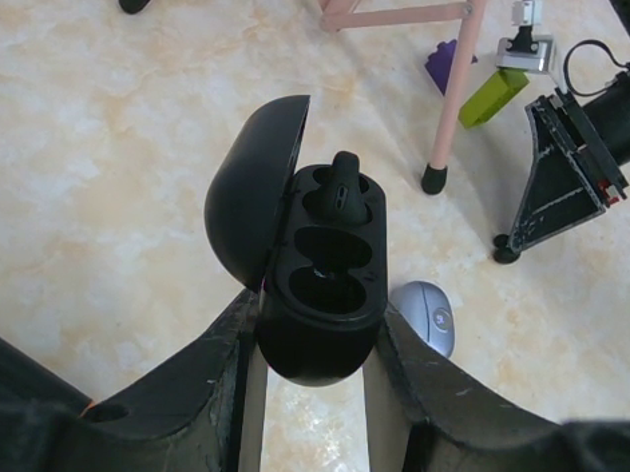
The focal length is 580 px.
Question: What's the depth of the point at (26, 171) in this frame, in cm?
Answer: It's 37.5 cm away.

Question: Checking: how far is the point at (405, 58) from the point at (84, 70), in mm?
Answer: Around 299 mm, point to point.

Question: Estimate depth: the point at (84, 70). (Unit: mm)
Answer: 424 mm or so.

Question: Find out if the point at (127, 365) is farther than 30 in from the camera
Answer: no

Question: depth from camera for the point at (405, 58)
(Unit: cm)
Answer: 56.5 cm.

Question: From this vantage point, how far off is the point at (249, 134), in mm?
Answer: Its depth is about 120 mm.

